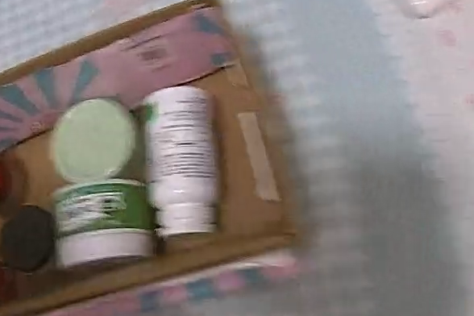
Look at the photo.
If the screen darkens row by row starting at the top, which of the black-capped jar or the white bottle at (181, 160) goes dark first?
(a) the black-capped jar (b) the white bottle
b
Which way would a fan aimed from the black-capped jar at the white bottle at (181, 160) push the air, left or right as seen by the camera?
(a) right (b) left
a
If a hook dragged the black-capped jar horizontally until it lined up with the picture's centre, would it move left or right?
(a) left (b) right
b
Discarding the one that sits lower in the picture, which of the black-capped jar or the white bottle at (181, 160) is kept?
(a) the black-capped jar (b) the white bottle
b
